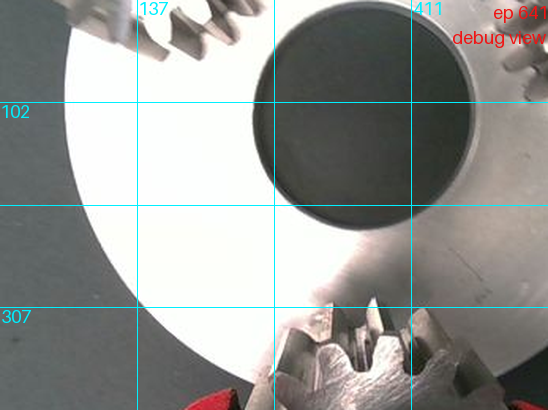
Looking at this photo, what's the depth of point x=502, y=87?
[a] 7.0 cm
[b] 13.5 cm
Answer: b
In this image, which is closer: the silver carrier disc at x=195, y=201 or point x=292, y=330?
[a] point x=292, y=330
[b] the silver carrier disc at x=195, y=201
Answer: a
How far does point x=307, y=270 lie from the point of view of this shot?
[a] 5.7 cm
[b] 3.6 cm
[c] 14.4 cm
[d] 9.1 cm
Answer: c
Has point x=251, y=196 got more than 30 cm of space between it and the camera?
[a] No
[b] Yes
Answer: a
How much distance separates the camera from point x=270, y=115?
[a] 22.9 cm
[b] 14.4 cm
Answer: b
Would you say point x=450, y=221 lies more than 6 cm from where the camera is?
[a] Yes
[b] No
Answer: a
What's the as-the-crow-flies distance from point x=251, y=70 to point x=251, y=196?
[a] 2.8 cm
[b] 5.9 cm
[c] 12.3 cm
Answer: a
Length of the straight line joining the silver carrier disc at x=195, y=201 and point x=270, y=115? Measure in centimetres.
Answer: 2.6 cm.
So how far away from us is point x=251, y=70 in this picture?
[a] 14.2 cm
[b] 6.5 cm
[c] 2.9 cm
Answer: a
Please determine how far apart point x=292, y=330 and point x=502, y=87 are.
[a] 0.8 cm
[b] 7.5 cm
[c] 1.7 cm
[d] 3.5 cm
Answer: b
